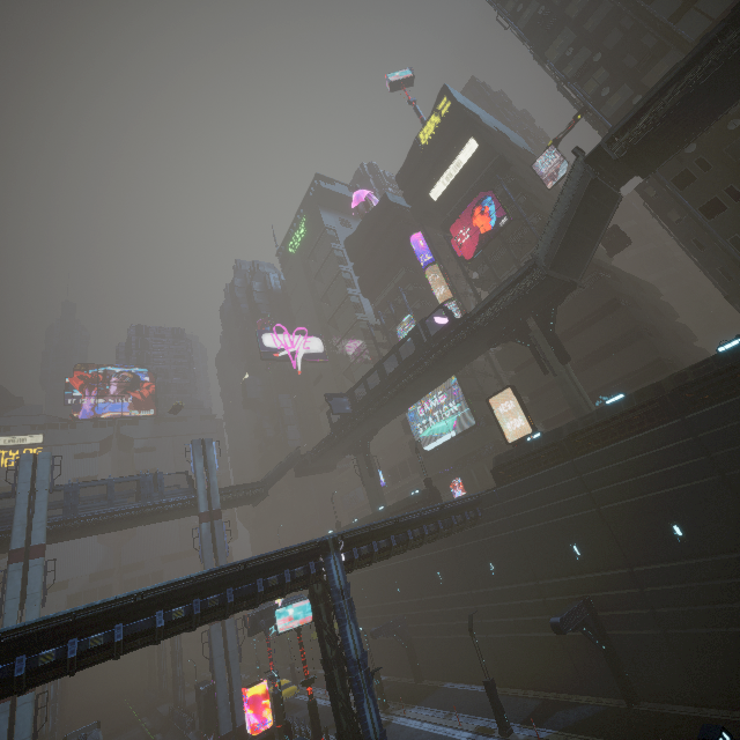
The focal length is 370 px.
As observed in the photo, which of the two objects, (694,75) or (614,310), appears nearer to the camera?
(694,75)

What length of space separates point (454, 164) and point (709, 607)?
43.7m

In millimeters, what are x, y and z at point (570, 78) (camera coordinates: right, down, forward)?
(17469, -25423, 32219)

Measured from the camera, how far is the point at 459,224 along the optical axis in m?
40.7

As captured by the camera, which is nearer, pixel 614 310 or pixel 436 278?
pixel 614 310

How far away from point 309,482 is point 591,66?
76009 mm

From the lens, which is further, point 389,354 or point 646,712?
point 389,354

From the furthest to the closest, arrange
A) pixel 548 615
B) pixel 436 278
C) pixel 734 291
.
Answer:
pixel 436 278 > pixel 734 291 > pixel 548 615

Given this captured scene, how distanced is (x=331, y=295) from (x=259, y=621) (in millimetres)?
58775

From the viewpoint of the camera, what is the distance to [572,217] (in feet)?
76.7

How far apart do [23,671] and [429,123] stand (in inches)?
2253

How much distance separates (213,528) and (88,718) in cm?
6974

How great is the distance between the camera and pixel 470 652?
27.9 meters

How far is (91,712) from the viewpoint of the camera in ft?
240

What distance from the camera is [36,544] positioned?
30.5m

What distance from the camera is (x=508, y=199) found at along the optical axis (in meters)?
39.0

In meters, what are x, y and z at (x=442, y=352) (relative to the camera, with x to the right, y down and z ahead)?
(6.14, -1.52, 31.45)

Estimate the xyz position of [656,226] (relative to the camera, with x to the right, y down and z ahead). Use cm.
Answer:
(5873, -2954, 7594)

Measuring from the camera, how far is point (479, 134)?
4088cm

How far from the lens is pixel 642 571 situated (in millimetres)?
19141

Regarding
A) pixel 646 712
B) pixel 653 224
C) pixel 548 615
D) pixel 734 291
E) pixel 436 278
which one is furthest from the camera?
pixel 653 224

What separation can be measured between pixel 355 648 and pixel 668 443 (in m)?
18.4

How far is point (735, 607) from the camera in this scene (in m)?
16.4
